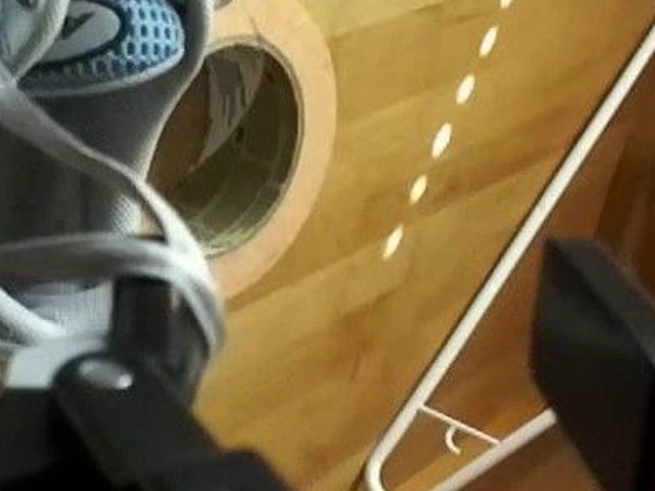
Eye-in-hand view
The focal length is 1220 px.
(1) Looking at this photo, what's the depth of the spot at x=287, y=403? Tell me briefly.
Solution: Looks like 22.9 inches.
(2) Work out how far the spot at x=287, y=403 is from the spot at x=160, y=7. Tell me briefly.
Solution: My estimate is 12.2 inches.
(3) Distance of the spot at x=189, y=156 relative to the spot at x=629, y=385? Tell me briefly.
Solution: About 13.7 inches apart.
(4) I want to know how far the spot at x=264, y=228 is from the spot at x=388, y=175. Tell me briefly.
Solution: They're about 5.8 inches apart.
(5) How far back from the lens is the spot at x=388, y=175? Tell me briefly.
Solution: Roughly 23.2 inches from the viewpoint.
(6) how far away is the spot at x=160, y=7 from the camera in this shot
Tell me briefly.
Solution: Roughly 11.9 inches.
(7) Under 14 inches from the camera, the spot at x=189, y=156? Return a boolean.
Solution: False
(8) Where along the depth axis is the spot at x=116, y=412, counting from the camera? Tell me briefly.
Solution: I'd say 4.6 inches.
